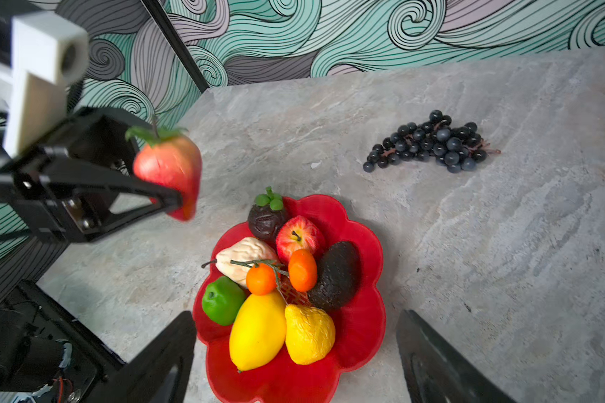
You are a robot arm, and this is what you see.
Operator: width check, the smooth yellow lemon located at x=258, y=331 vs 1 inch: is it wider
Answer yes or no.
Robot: yes
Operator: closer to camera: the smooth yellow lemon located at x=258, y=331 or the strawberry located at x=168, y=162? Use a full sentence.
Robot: Of the two, the smooth yellow lemon located at x=258, y=331 and the strawberry located at x=168, y=162, the one nearest the camera is the strawberry.
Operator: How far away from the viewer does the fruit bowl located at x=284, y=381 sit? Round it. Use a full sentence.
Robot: The range from the camera to the fruit bowl located at x=284, y=381 is 26 centimetres.
